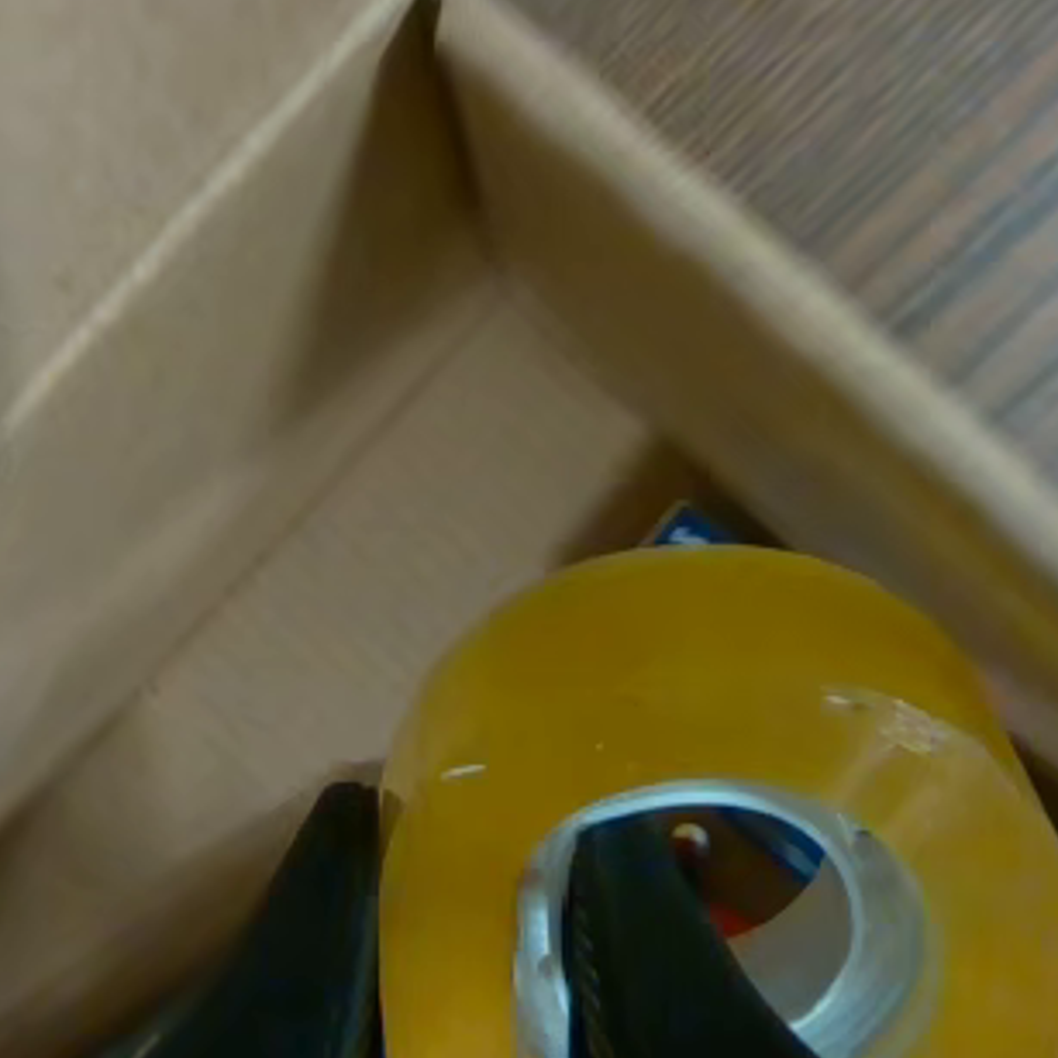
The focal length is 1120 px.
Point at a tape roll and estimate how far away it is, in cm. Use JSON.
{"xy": [701, 677], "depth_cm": 7.6}
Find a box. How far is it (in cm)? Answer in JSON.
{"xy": [432, 401], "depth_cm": 17.4}
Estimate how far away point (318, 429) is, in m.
0.16
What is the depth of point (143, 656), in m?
0.17
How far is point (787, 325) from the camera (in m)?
0.07
